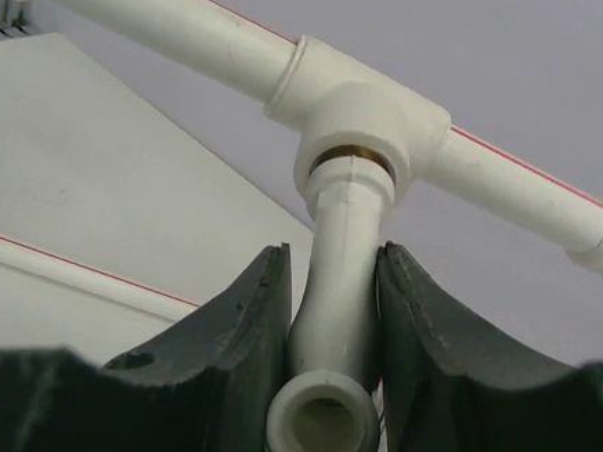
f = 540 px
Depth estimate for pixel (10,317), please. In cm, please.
~49.2 cm.
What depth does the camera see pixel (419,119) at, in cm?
~18.7 cm.
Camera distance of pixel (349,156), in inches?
~6.6 in.
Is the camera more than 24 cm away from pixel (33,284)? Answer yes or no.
Yes.
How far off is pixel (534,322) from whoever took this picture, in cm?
~69.3 cm.
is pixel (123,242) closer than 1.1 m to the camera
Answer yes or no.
Yes.
